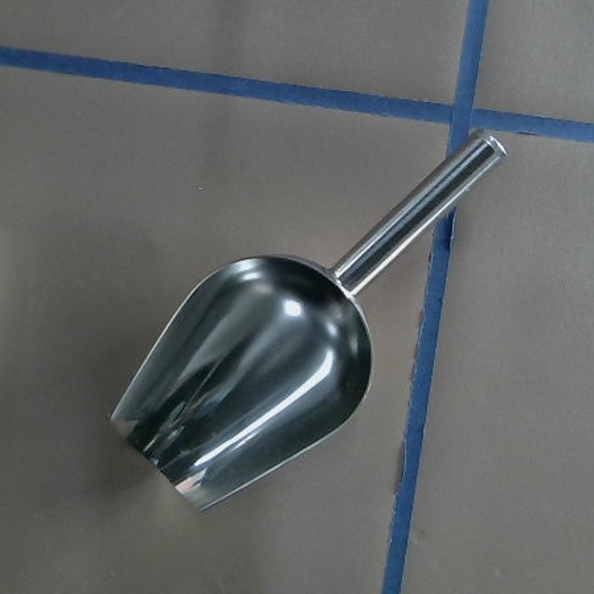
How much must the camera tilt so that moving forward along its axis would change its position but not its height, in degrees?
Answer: 85
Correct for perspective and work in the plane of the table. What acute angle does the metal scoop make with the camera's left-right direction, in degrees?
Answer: 46
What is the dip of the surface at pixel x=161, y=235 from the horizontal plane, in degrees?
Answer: 0
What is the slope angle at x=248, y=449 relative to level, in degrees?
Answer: 9
